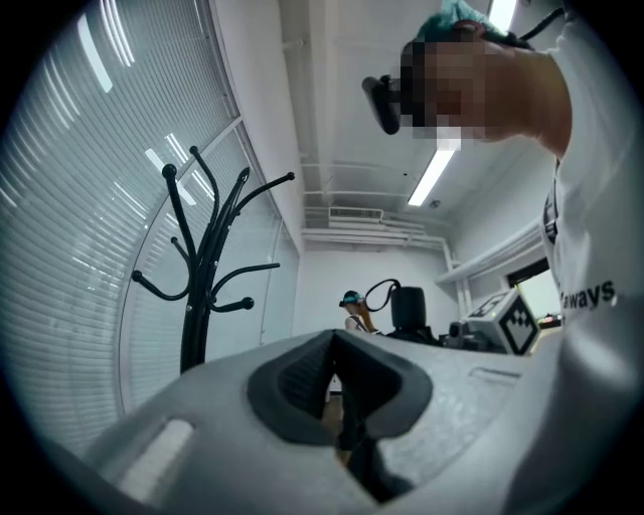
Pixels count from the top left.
So which is further, the black coat rack at x=196, y=287 or point x=333, y=293? Point x=333, y=293.
Tell me the distance from the viewpoint to point x=216, y=211. About 0.33m.
closer to camera: point x=275, y=121 or point x=390, y=270? Point x=275, y=121.
Could you estimate how far point x=463, y=215 is from the camera? About 2.34m.
For this image, determine the depth of point x=400, y=132. About 1.60m.
